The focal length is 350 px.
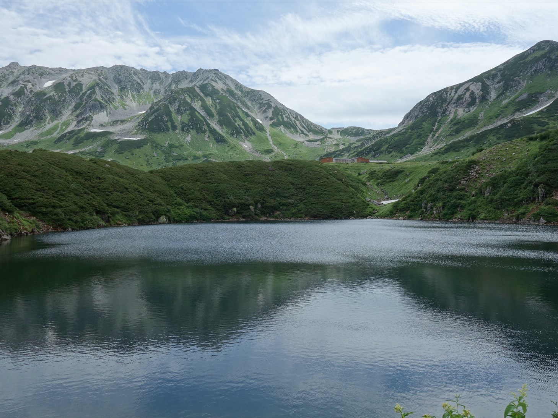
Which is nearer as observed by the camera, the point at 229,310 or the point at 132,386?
the point at 132,386

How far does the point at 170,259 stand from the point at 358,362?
50.9 meters

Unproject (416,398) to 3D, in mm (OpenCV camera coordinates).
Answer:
(8554, 11805, 21818)

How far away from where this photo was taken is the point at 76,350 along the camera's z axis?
29.0 meters

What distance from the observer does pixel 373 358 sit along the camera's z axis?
27.5m

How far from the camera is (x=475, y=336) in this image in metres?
31.3

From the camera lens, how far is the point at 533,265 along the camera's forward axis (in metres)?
58.6

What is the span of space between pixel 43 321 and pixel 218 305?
17.2 metres

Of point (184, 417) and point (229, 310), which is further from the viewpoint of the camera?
point (229, 310)

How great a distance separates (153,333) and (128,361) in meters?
5.55

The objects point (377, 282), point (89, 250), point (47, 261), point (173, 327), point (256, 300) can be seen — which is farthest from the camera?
point (89, 250)

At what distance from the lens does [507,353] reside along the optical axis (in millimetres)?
27789

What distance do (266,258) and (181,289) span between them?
25008 millimetres

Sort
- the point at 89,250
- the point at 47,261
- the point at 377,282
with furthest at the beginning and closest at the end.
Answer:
the point at 89,250 > the point at 47,261 > the point at 377,282

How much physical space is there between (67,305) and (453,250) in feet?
234

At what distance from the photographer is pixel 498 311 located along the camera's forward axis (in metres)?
37.6

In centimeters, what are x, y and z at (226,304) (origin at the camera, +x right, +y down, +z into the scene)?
(-608, 1106, 4092)

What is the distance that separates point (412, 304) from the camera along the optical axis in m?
40.6

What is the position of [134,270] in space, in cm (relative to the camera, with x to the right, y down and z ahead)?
(-2424, 1039, 5981)

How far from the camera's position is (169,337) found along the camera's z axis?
103 feet

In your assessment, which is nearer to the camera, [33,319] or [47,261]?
[33,319]

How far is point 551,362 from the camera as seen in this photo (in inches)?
1029

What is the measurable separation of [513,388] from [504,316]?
49.8ft
